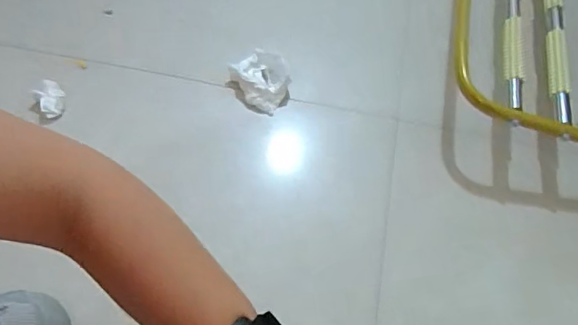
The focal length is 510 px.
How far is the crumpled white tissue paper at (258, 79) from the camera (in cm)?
79.4
